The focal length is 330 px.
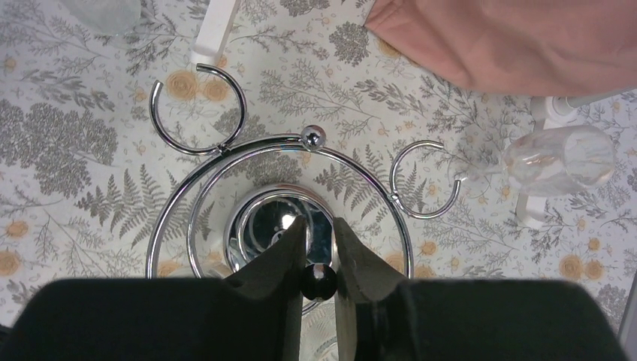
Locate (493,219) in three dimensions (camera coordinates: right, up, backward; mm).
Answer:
(251, -52, -470)

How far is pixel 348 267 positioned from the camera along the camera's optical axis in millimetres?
89

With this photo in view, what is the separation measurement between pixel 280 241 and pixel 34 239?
1.346 ft

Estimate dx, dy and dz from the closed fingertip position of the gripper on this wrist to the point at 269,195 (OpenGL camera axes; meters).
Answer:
(-0.065, 0.004, -0.262)

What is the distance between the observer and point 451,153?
0.465 metres

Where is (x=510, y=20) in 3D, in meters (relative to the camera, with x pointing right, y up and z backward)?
(0.195, 0.168, -0.331)

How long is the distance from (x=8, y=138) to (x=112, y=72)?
0.448 feet

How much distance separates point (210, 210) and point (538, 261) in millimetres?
473

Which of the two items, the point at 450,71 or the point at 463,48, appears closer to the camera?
the point at 463,48

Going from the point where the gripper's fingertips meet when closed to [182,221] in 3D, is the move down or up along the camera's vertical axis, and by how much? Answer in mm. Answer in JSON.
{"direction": "down", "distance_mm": 27}

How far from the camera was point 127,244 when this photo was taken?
0.386 m

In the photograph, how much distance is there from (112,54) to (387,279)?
0.457 meters

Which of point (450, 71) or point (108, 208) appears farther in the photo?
point (450, 71)

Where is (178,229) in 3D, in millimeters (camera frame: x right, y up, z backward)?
(-175, -56, -397)

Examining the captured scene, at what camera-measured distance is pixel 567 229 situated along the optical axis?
49.0 centimetres

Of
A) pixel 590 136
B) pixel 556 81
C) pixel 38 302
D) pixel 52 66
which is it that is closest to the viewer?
pixel 38 302

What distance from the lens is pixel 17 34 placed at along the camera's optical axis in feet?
1.247

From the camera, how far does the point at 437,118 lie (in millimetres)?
465

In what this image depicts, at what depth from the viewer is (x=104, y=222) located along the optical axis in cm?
38.3

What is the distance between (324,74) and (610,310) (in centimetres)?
55.9

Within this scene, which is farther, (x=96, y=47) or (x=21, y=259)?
(x=96, y=47)

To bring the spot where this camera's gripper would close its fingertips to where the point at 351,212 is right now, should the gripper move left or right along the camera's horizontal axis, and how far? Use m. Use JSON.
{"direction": "right", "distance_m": 0.041}

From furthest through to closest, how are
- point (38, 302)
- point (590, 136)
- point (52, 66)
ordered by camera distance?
1. point (52, 66)
2. point (590, 136)
3. point (38, 302)

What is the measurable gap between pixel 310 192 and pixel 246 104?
0.140m

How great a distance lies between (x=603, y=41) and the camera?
29.2cm

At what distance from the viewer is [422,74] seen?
465 millimetres

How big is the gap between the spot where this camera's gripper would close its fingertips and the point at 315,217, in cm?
26.7
